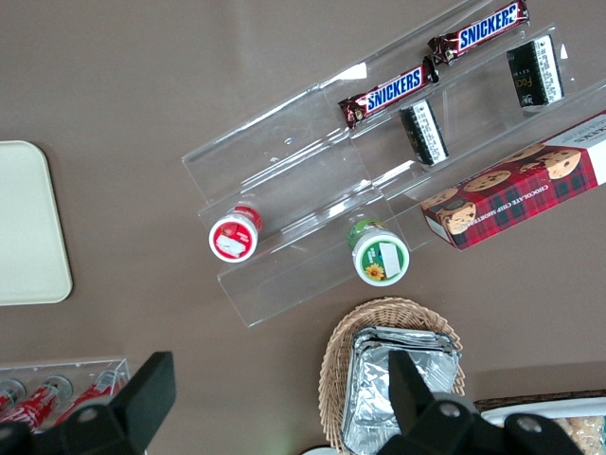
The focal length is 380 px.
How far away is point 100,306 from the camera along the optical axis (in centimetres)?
61.1

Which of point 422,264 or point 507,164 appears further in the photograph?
point 422,264

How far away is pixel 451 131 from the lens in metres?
0.553

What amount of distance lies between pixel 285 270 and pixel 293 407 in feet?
0.993

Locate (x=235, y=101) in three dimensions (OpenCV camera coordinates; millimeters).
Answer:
(-105, -176, 538)

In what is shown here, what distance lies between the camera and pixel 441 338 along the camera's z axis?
0.554 m

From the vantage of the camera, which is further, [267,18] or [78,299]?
[78,299]

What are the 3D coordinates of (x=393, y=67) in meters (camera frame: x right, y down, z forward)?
(0.119, -0.220, 0.528)

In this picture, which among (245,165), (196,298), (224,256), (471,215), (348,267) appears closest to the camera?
(471,215)

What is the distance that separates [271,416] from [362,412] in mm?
186

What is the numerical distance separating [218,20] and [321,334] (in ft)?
1.625

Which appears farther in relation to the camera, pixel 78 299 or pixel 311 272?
pixel 78 299

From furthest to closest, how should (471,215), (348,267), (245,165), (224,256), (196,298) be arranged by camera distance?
1. (196,298)
2. (245,165)
3. (348,267)
4. (224,256)
5. (471,215)

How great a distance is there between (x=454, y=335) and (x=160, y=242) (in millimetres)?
478

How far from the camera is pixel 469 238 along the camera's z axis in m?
0.376

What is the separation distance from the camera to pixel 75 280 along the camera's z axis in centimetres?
59.8

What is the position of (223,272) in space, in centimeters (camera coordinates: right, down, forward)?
(-11.5, 6.5, 50.8)

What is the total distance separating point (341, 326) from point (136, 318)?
0.333m

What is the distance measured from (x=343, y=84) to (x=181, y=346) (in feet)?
1.609

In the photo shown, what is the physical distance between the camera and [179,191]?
0.566m

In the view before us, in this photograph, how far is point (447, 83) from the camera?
0.499 metres

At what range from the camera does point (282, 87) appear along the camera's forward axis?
53.5 centimetres

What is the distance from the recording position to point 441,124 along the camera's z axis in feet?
1.798
